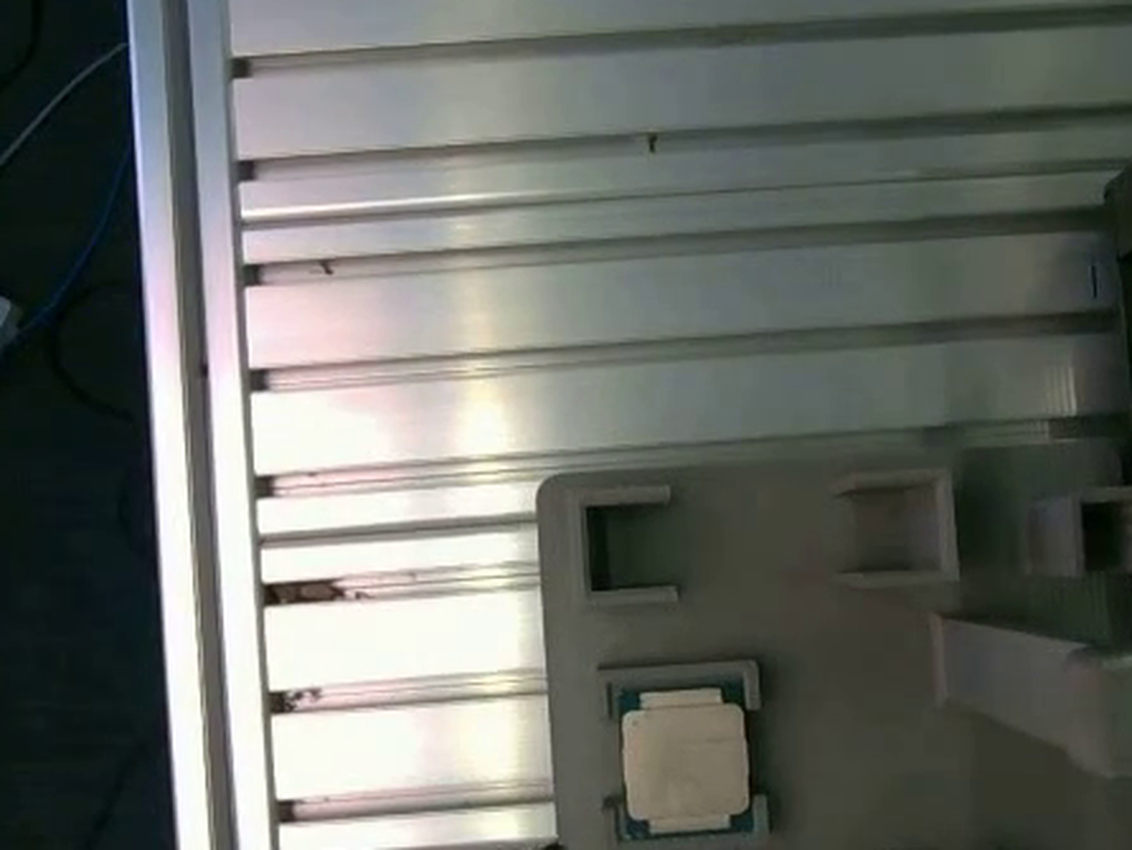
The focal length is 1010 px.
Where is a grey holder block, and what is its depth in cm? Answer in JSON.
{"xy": [1120, 706], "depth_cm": 22.9}
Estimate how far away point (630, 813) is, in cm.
34.7
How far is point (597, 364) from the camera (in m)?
0.37
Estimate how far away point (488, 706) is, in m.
0.37
